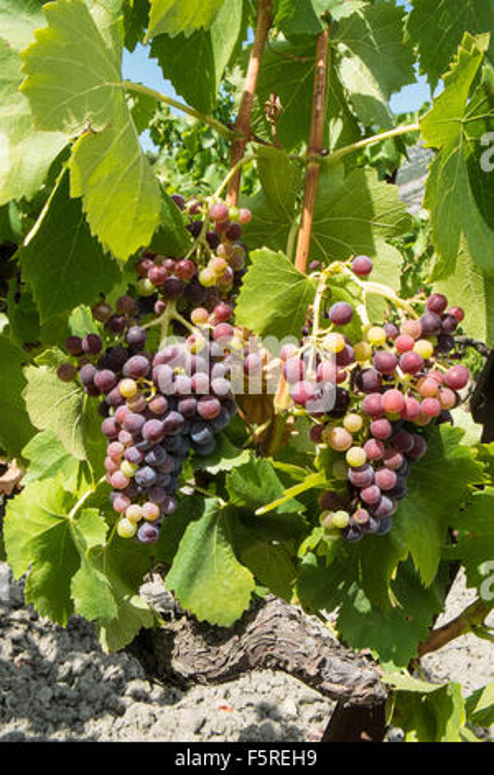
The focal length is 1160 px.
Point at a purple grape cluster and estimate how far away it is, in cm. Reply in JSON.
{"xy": [377, 401], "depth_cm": 65.4}
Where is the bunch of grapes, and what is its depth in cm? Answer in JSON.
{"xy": [163, 378], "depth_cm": 69.1}
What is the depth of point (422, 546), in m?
0.732
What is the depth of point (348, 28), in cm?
84.8
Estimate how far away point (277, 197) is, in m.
0.804
